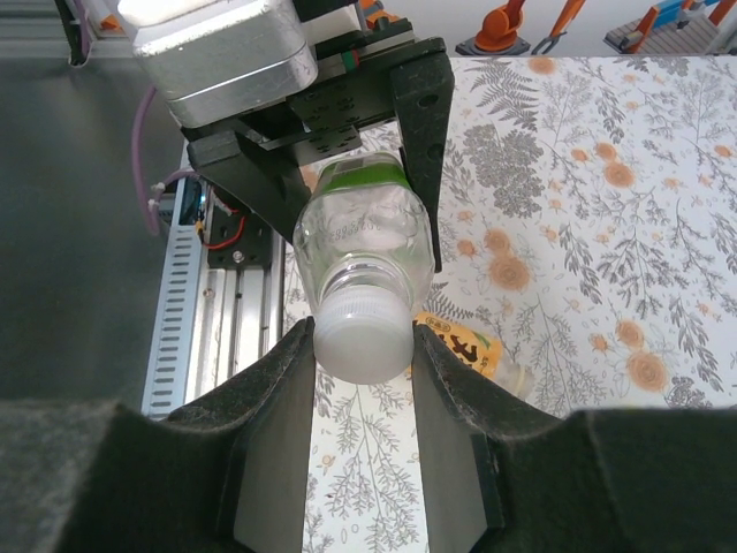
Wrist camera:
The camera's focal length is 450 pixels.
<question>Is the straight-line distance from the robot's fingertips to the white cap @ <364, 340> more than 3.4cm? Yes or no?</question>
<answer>No</answer>
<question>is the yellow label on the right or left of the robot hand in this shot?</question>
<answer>Right</answer>
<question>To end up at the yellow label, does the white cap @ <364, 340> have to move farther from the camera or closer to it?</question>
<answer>Farther</answer>
